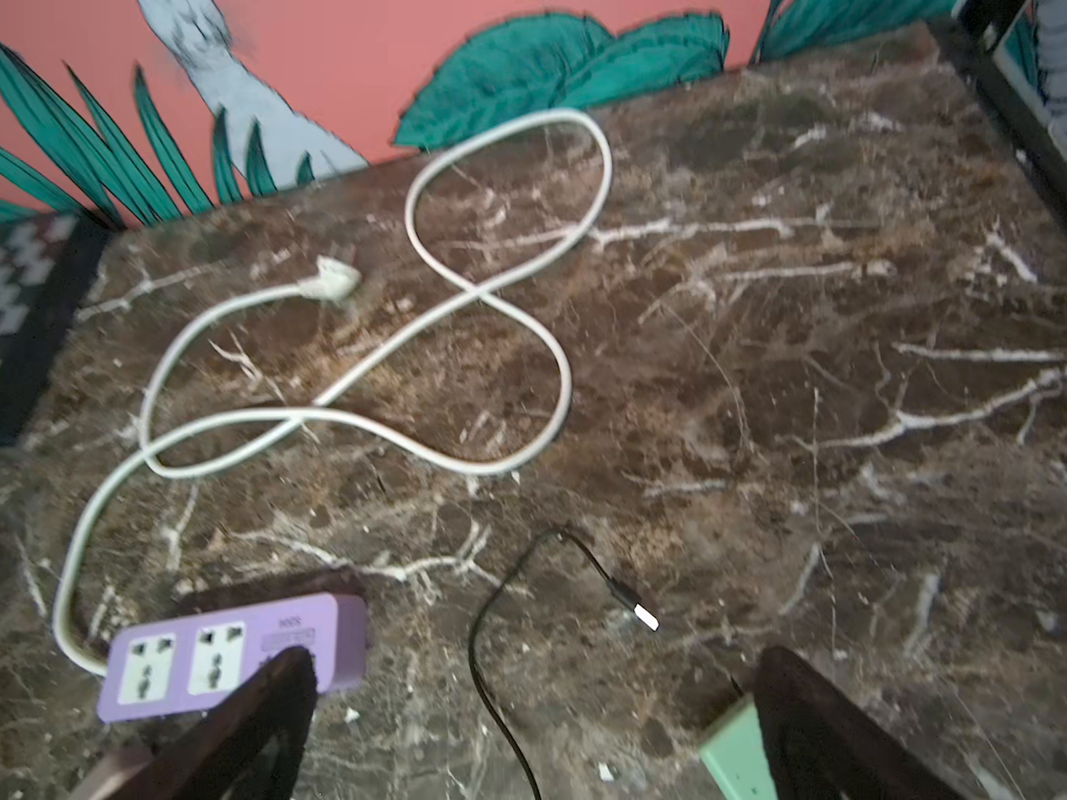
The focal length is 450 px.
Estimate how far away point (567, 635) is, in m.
0.259
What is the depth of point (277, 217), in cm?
46.3
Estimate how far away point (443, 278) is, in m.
0.383
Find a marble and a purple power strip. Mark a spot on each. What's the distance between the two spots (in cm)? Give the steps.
Marble: pixel (863, 454), depth ≈ 26.2 cm
Purple power strip: pixel (179, 662), depth ≈ 27.1 cm
Offset across the image ≈ 42.5 cm
Depth offset = 27.1 − 26.2 = 0.9 cm
Straight-line distance = √(offset across the image² + depth offset²) = √(42.5² + 0.9²) = 42.5 cm
